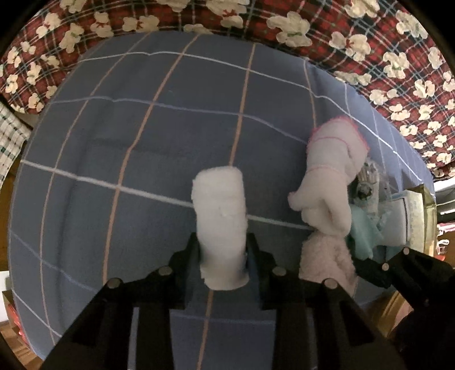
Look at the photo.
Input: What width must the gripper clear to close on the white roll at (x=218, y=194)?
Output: 3.2 cm
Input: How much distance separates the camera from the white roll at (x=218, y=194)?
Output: 10.5 cm
